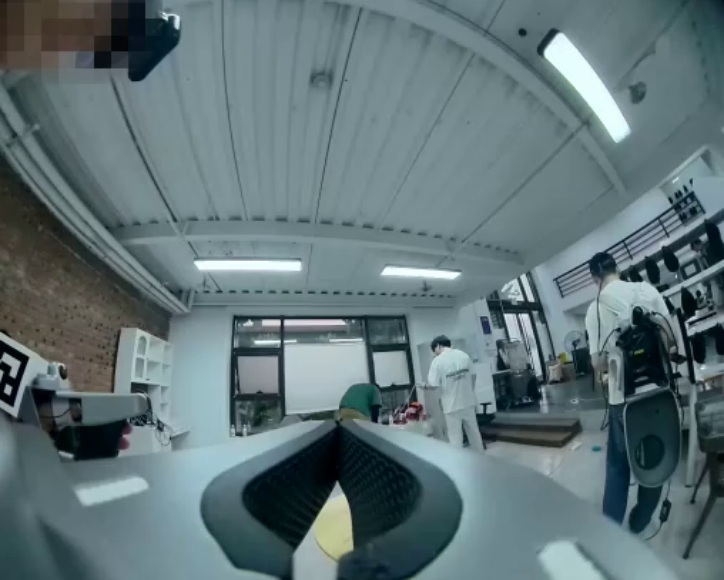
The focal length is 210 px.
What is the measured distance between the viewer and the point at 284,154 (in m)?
1.445

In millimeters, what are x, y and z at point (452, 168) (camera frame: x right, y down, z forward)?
(805, -1072, 1733)

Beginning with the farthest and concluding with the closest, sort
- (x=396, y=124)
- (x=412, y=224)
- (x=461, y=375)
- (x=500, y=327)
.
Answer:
(x=500, y=327), (x=412, y=224), (x=461, y=375), (x=396, y=124)

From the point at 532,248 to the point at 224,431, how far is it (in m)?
5.646

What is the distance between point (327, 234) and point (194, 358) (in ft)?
9.884

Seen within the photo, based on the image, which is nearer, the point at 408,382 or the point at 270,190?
the point at 270,190

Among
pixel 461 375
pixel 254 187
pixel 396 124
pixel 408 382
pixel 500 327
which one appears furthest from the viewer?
pixel 500 327

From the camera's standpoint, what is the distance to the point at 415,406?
356.0 cm

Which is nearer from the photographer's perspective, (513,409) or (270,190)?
(270,190)

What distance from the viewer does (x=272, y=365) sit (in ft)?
11.172

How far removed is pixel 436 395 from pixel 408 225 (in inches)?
109.05

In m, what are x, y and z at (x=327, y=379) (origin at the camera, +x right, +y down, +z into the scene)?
(-0.614, 1.616, 3.590)

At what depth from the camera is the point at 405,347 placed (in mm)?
4223

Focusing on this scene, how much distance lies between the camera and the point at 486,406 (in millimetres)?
3189

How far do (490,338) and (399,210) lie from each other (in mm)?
4068

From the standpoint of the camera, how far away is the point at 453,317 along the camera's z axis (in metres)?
4.620

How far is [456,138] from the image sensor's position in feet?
4.800

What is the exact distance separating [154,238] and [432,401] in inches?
177.27

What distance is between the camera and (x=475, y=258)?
2794 mm

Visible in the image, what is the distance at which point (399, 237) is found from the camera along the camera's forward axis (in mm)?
2448

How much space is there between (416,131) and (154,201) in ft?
7.738

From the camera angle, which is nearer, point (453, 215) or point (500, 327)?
point (453, 215)

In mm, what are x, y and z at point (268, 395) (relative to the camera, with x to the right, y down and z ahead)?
(-1579, 1791, 3153)
